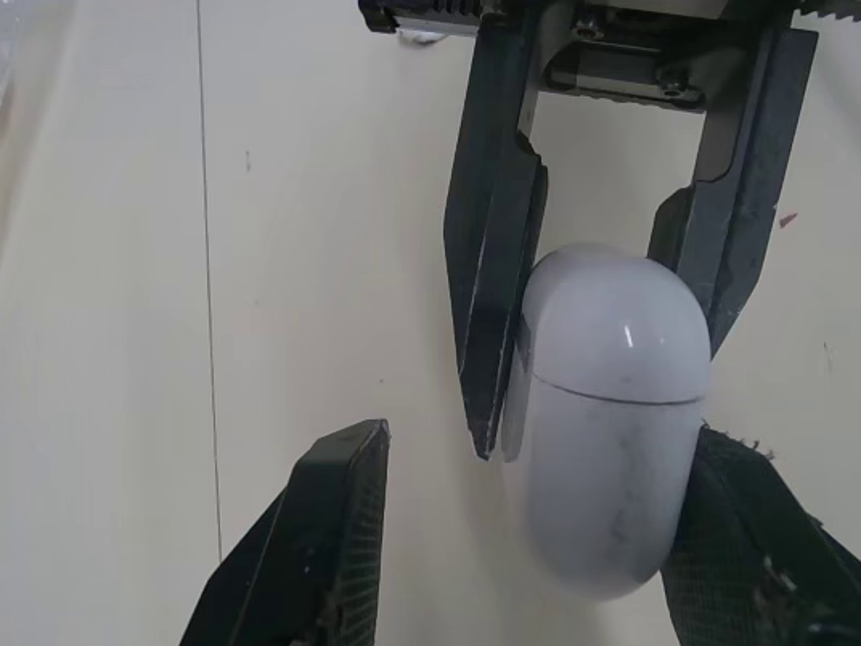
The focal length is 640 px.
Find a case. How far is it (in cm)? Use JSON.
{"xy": [609, 417], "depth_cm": 7.3}
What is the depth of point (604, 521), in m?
0.075
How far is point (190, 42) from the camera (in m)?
0.345
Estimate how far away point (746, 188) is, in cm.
9.9
